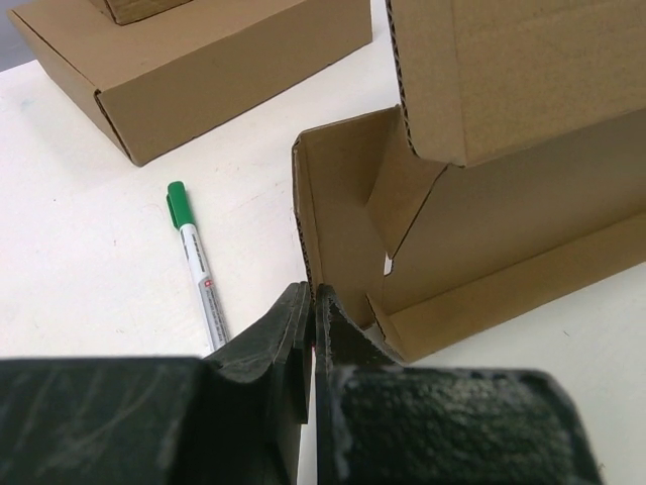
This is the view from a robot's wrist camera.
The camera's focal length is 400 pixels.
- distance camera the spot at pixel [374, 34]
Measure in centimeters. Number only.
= 40.2
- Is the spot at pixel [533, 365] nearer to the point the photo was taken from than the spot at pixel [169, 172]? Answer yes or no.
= Yes.
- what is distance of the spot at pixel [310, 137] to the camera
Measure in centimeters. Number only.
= 11.7
